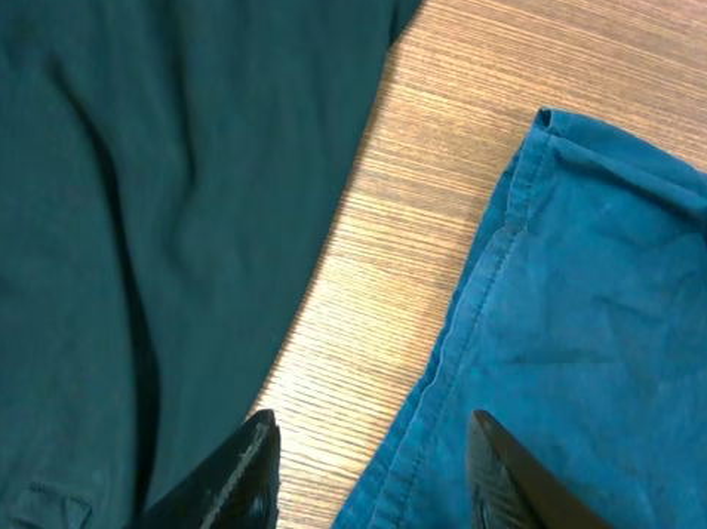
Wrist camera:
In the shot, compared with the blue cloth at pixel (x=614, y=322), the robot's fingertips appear lower.
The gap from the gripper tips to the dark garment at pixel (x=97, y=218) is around 7 inches.
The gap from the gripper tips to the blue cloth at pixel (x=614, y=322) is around 8 inches.
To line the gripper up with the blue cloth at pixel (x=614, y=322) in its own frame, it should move 5 inches to the right and 3 inches down.
